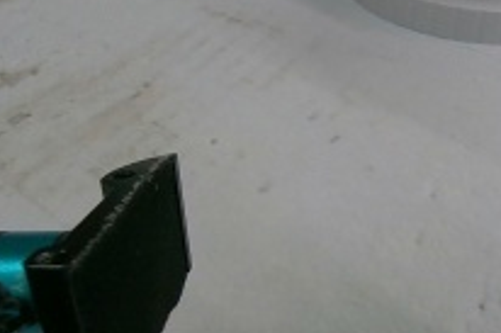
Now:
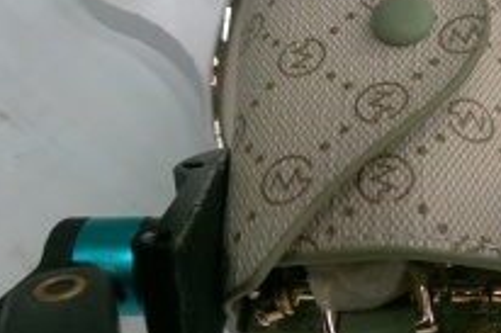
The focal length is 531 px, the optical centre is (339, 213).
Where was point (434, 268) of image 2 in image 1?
out of view
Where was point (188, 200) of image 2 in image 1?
on the gripper
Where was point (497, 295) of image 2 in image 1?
out of view
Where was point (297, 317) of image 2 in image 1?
moved
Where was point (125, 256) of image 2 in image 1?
on the gripper
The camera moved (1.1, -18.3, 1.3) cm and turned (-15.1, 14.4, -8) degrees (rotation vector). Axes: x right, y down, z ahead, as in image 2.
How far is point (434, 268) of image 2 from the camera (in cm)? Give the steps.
In image 1: out of view, so can't triangulate
Depth by eye ≈ 9.2 cm
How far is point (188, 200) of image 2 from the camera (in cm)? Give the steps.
In image 1: it moves with the camera, so can't triangulate
Depth by eye ≈ 8.7 cm
